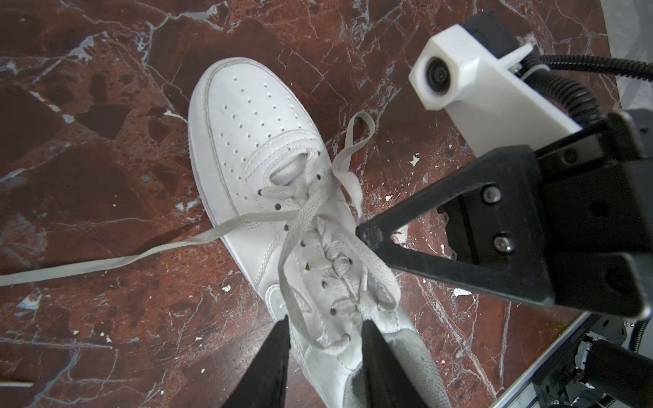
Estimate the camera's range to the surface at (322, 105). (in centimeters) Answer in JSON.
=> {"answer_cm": 21.6}
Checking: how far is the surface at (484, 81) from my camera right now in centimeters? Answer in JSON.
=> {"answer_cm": 12.3}
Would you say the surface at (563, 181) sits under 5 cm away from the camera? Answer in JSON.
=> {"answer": false}
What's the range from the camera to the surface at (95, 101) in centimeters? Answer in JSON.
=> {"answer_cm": 16.4}
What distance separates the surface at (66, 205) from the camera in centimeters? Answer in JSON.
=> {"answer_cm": 16.1}
